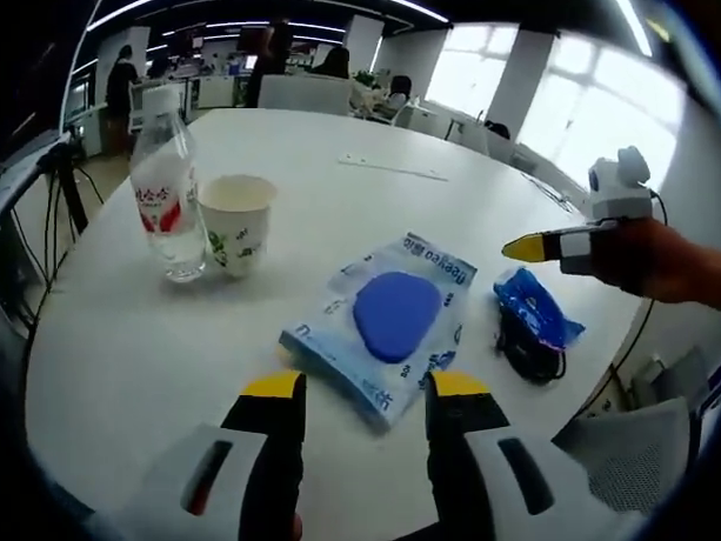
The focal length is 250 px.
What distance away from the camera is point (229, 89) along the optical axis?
3.60m

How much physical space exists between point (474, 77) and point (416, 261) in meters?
4.05

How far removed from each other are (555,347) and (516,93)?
3.23m

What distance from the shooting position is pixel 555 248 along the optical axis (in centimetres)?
18.3

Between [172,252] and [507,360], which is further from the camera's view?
[507,360]

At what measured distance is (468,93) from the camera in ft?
9.16

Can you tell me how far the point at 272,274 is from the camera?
0.24m

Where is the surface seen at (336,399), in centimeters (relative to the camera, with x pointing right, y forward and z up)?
(-1.8, 16.7, -9.6)

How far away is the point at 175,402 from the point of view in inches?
4.89

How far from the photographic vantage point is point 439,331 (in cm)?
23.3

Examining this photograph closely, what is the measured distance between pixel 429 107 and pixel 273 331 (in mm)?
4558

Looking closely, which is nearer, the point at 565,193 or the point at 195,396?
the point at 195,396

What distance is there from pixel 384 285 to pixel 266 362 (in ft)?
0.44

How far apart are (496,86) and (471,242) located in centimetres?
331.9

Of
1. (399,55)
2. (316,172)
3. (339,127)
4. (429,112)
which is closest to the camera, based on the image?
(316,172)

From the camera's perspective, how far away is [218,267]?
22.2 cm

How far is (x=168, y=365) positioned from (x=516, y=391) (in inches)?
12.63

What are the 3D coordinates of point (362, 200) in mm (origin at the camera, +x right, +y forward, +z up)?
(4, 386, 112)

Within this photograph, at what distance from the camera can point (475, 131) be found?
1417 mm

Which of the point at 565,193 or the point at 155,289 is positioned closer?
the point at 155,289

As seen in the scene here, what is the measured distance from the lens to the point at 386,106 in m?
2.15

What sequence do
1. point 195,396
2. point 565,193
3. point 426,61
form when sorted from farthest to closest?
point 426,61 → point 565,193 → point 195,396

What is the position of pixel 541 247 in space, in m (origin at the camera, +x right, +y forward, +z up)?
(0.176, 0.194, 0.021)
